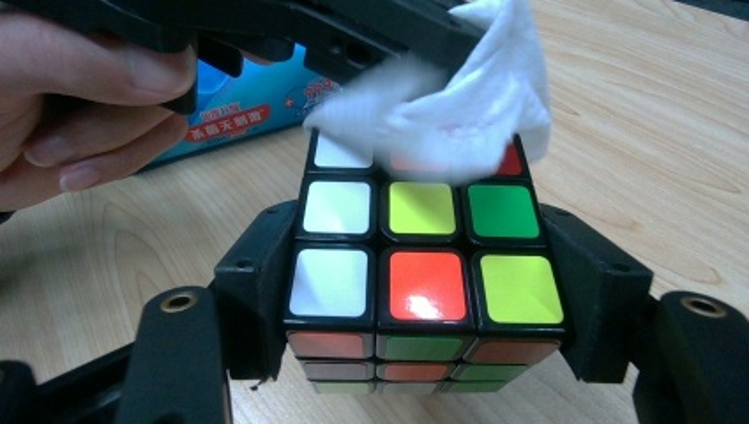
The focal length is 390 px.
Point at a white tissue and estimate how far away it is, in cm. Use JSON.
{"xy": [442, 98], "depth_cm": 8.1}
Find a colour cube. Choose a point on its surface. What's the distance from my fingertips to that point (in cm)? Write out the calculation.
Where the fingertips would meet: pixel (404, 234), depth ≈ 11.2 cm
Colour cube: pixel (421, 265), depth ≈ 8.1 cm
Ahead = object depth - fingertip depth = 8.1 - 11.2 = -3.1 cm
Right of the fingertips ≈ 0.1 cm
Down from the fingertips ≈ 0.5 cm
Total distance = √(ahead² + right² + down²) = √((-3.1)² + 0.1² + 0.5²) = 3.1 cm
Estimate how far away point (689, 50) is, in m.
0.297
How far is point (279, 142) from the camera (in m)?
0.273
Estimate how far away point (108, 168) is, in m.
0.130
